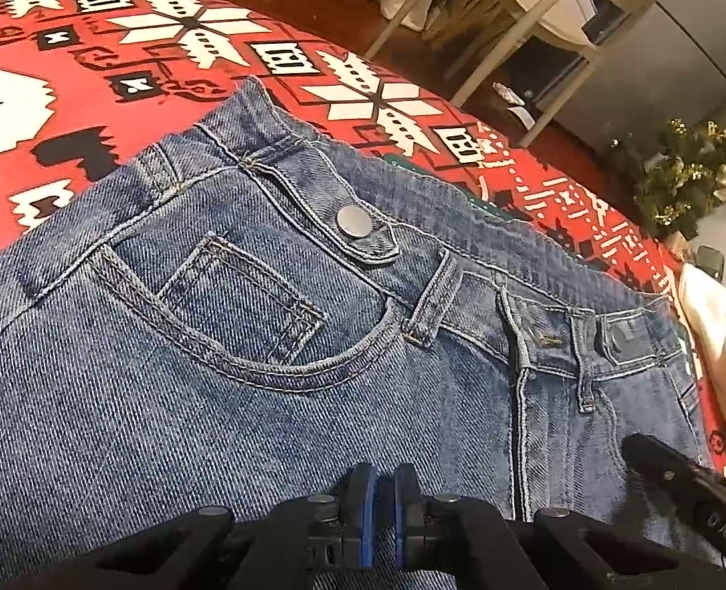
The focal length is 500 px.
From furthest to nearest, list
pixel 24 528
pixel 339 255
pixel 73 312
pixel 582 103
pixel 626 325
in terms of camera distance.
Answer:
1. pixel 582 103
2. pixel 626 325
3. pixel 339 255
4. pixel 73 312
5. pixel 24 528

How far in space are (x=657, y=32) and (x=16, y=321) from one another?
5.516 ft

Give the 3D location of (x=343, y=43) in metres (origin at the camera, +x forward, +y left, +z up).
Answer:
(1.245, 0.061, 0.699)

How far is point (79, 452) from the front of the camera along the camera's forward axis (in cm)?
12.3

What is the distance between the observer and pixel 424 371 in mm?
190

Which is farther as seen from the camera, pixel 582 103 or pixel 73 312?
pixel 582 103

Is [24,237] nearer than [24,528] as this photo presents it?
No

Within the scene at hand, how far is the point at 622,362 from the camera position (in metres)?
0.26

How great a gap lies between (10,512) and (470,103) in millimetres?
1500

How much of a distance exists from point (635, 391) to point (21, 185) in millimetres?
328

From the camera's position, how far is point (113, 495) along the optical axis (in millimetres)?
121

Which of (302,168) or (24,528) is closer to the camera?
(24,528)

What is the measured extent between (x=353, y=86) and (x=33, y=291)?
0.727ft

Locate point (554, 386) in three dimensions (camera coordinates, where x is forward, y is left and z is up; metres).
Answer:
(0.216, -0.090, -0.041)

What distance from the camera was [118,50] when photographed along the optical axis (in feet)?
0.72

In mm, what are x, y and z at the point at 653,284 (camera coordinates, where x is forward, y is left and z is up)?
(367, -243, 16)

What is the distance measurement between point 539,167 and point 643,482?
23.8 centimetres

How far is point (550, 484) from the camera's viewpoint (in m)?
0.19

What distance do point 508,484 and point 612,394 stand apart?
10.2 centimetres

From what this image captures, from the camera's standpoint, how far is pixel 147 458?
0.431ft

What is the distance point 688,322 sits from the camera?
36.9cm

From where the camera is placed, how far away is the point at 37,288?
0.14m

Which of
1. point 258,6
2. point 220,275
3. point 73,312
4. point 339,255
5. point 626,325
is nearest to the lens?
point 73,312
